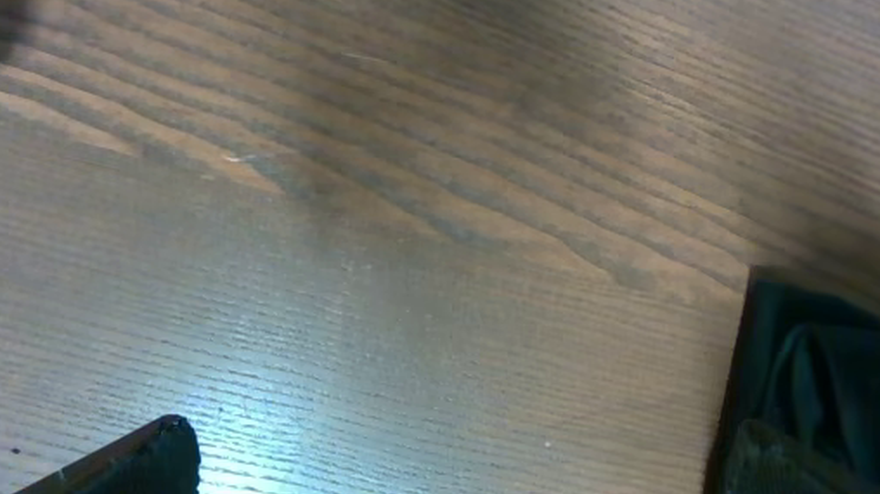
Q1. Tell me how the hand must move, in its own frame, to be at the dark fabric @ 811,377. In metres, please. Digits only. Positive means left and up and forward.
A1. -0.172, -0.102, 0.145

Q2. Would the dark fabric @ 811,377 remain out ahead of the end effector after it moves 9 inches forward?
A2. Nope.

